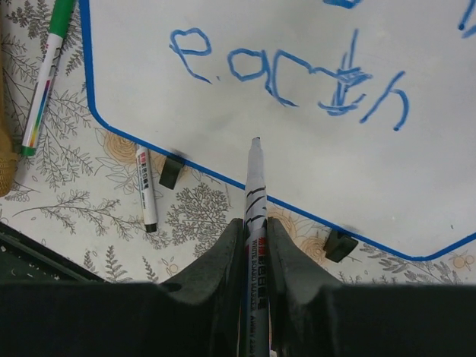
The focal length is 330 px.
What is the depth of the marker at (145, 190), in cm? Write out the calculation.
True span ≈ 7.2 cm
Edges: (140, 146), (151, 232)
Span in the image = √((151 - 140)² + (232 - 146)²) = 87 px
Distance = focal length × true span / span in the image = 330 × 7.2 / 87 = 27.3 cm
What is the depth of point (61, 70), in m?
0.271
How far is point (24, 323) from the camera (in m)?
0.032
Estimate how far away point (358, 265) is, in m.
0.299
